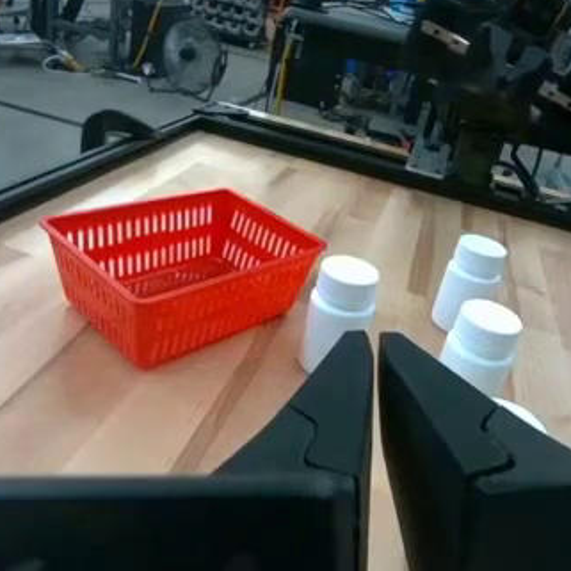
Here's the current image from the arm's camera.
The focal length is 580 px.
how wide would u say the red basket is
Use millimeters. about 178 mm
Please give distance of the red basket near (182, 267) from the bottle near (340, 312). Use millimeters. about 198 mm
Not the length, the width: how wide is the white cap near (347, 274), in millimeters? about 35 mm
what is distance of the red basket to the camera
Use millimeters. about 498 mm
